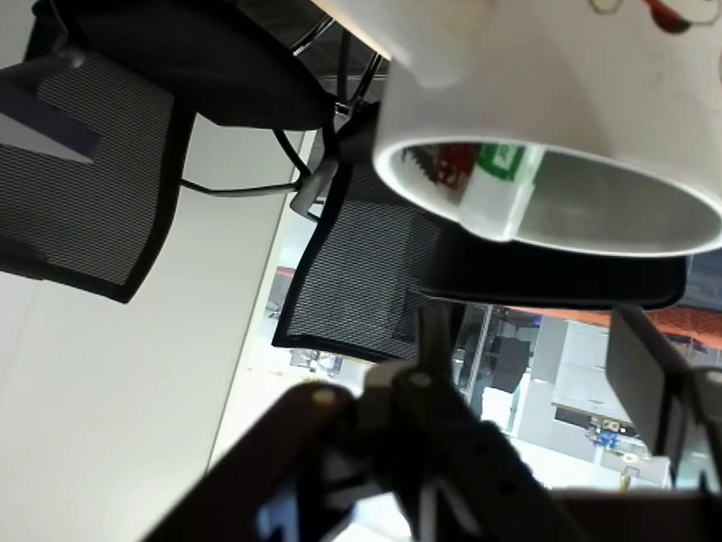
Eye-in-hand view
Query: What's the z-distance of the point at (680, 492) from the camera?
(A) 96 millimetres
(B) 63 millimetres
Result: A
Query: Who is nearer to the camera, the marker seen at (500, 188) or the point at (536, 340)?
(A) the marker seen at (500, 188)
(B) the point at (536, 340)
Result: A
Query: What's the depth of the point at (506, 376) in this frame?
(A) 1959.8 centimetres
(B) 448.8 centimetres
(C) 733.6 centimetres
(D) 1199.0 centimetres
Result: B
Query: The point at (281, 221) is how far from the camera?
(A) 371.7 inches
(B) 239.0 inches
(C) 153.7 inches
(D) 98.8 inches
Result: D
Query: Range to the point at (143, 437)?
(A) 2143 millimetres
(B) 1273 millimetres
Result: A
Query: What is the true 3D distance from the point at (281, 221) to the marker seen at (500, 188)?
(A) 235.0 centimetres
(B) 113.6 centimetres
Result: A
